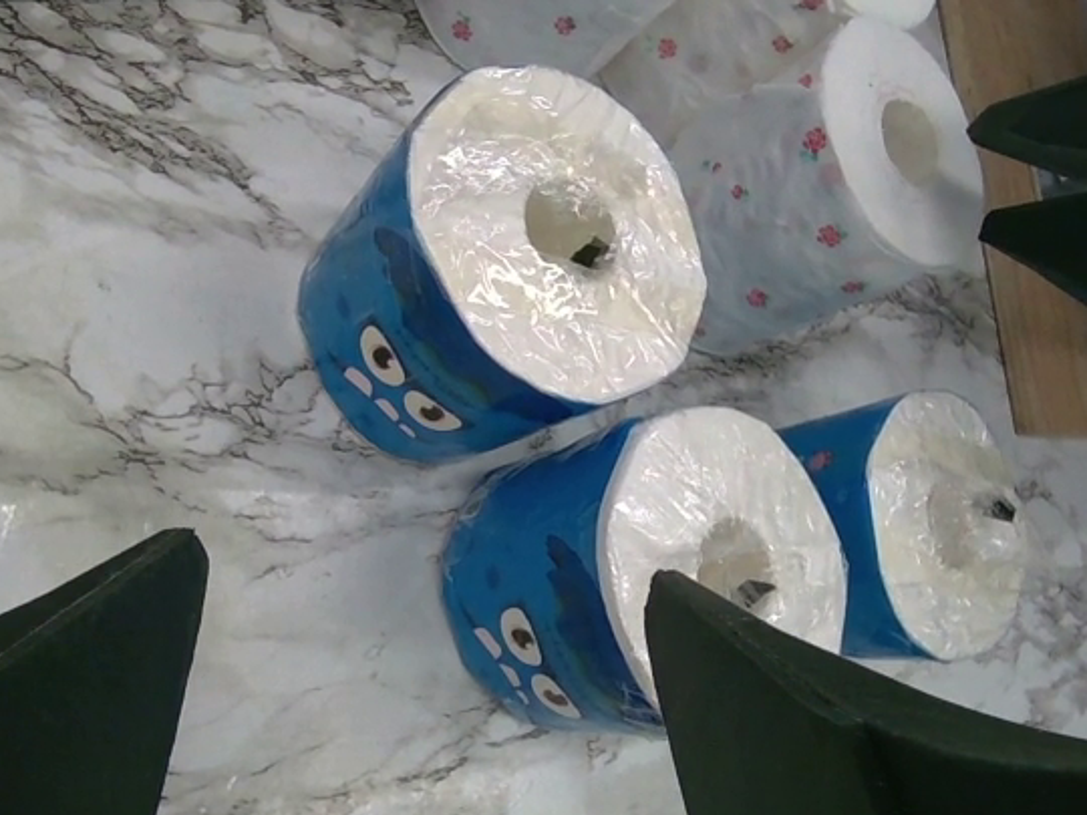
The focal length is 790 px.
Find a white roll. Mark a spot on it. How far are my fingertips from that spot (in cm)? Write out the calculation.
Where the fingertips would meet: at (414, 592), depth ≈ 14.9 cm
White roll: at (834, 186), depth ≈ 30.2 cm
Forward = object depth − fingertip depth = 30.2 − 14.9 = 15.3 cm
Right of the fingertips ≈ 15.6 cm
Down from the fingertips ≈ -13.7 cm
Straight-line distance = √(forward² + right² + down²) = √(15.3² + 15.6² + (-13.7)²) = 25.8 cm
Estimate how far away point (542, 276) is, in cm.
23.1
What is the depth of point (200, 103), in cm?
29.7
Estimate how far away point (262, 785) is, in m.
0.270
